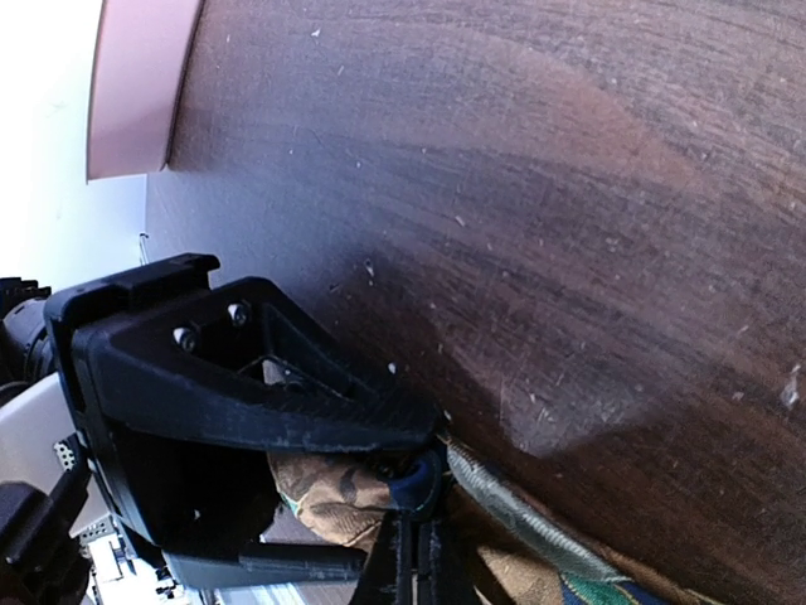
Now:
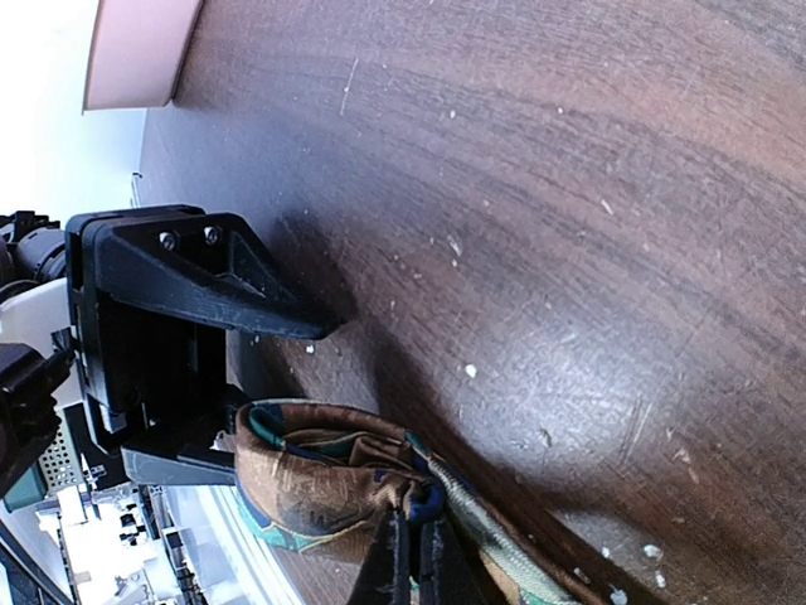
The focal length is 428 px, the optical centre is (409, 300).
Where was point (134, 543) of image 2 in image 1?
[171, 597]
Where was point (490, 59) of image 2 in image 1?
[378, 117]
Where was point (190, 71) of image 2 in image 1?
[179, 138]
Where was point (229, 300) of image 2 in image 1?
moved
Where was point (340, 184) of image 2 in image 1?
[294, 230]
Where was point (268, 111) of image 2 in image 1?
[240, 173]
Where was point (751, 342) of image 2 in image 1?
[579, 308]
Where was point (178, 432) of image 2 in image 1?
moved
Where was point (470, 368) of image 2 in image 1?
[391, 365]
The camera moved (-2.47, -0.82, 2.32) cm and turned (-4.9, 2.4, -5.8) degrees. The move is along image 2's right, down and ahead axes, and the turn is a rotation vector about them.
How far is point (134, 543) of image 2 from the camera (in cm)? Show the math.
Same point in image 1: (171, 597)
Lens distortion: too large to triangulate
Depth by eye ≈ 234.5 cm
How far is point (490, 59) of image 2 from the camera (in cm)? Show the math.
Same point in image 1: (378, 117)
Lens distortion: too large to triangulate
Depth by eye ≈ 8.1 cm
